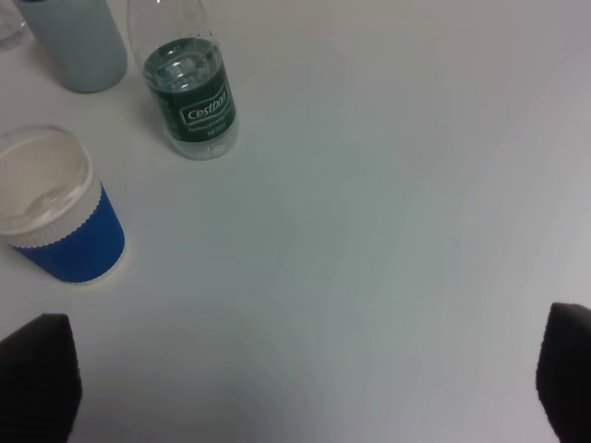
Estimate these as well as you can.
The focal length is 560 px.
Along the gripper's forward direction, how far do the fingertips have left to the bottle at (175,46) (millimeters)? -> It's 281 millimeters.
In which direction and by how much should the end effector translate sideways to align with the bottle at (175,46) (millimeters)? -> Probably 72 millimeters to the left.
